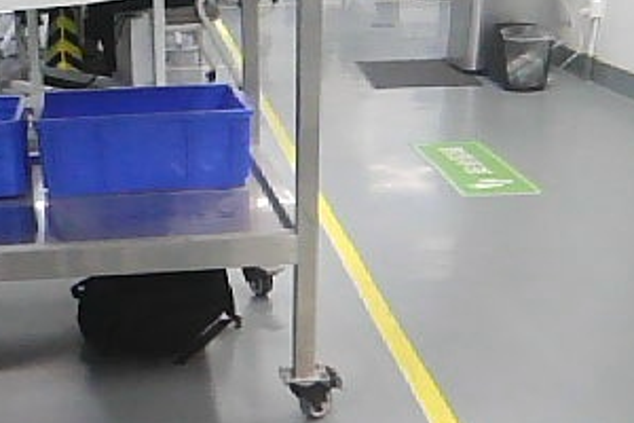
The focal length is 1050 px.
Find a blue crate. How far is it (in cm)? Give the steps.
Position in the image: (176, 136)
Opposite edges: (41, 145), (248, 134)
Size in the image = √((248 − 41)² + (145 − 134)²) = 207 px
Actual size ≈ 42.8 cm
Distance = focal length × actual size ÷ size in the image = 1050 × 42.8 ÷ 207 = 217.1 cm
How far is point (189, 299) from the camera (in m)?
2.304
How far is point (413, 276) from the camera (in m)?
2.808
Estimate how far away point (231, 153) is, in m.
2.212
